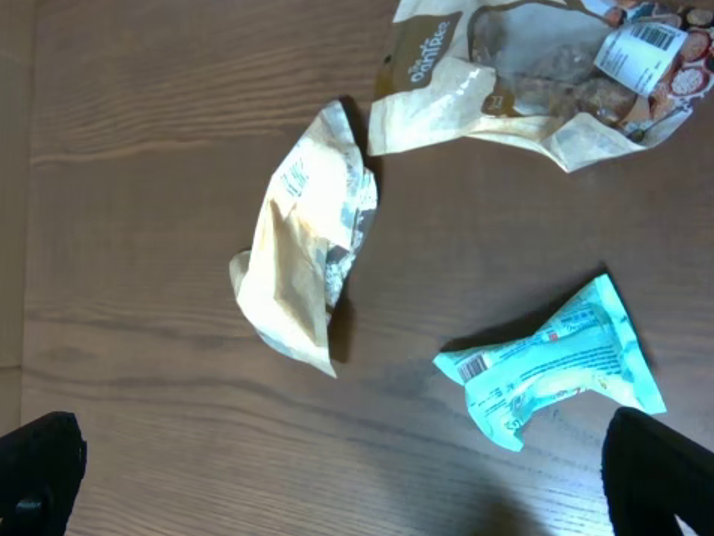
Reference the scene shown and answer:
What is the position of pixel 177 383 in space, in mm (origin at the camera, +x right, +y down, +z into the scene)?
(-182, 117, 480)

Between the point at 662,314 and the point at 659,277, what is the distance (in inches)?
0.96

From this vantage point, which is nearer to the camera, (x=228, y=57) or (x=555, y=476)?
(x=555, y=476)

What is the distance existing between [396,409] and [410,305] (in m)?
0.084

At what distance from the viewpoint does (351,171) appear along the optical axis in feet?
1.221

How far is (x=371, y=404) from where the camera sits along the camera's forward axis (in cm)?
40.3

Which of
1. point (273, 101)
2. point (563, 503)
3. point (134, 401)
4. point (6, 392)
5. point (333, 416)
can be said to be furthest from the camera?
point (6, 392)

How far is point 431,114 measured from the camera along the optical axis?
1.160 ft

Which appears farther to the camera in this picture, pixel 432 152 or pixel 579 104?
pixel 432 152

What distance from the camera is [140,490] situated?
1.619 feet

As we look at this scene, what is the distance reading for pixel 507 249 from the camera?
36.7 centimetres

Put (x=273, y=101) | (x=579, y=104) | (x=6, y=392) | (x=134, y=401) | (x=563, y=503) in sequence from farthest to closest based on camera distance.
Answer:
(x=6, y=392) > (x=134, y=401) > (x=273, y=101) > (x=563, y=503) > (x=579, y=104)

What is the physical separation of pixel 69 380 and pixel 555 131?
558mm

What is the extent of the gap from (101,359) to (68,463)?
19.69 inches

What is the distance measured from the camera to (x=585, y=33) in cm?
34.2

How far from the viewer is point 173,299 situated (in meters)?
0.486

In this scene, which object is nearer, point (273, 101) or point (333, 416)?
point (333, 416)

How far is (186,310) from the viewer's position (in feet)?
1.570

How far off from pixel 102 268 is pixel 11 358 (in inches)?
7.43

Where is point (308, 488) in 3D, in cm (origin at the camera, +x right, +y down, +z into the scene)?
(-4.3, 19.2, 42.1)

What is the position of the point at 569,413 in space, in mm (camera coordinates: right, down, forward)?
(146, 101, 350)

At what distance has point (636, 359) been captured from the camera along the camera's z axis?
30.9 cm

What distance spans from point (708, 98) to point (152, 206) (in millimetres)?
474
